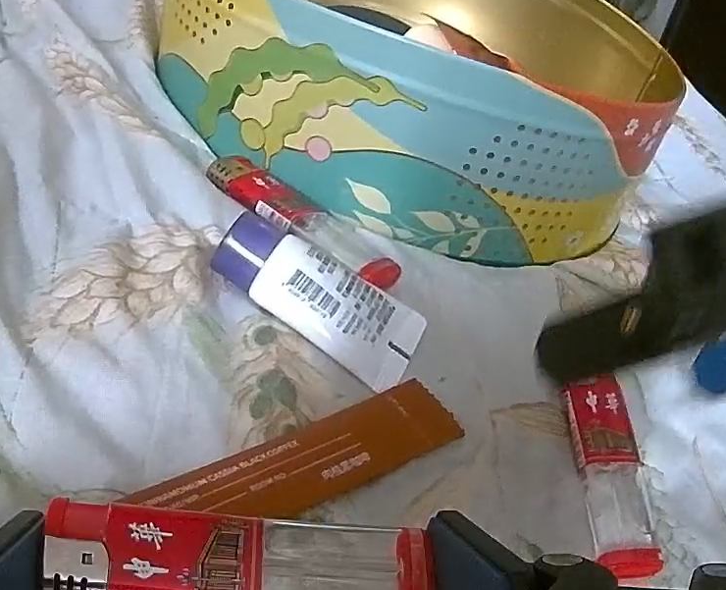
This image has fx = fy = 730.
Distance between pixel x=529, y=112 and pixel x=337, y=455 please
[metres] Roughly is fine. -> 0.14 metres or so.
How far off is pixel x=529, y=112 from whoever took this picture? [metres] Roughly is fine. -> Roughly 0.26 metres.
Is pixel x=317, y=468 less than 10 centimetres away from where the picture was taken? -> Nope.
